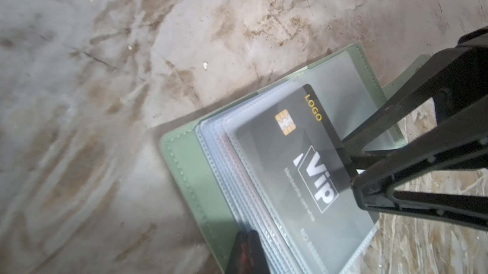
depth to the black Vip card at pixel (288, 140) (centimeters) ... 10.1
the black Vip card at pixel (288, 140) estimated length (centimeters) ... 8.4
